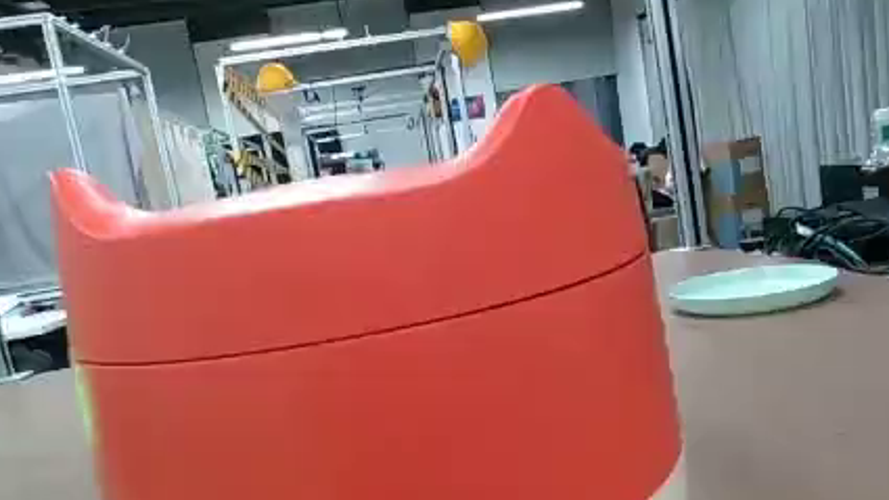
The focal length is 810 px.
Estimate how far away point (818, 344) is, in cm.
67.3
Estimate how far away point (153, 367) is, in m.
0.182
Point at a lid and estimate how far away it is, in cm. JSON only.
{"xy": [344, 256], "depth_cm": 17.1}
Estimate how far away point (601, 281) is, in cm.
19.9
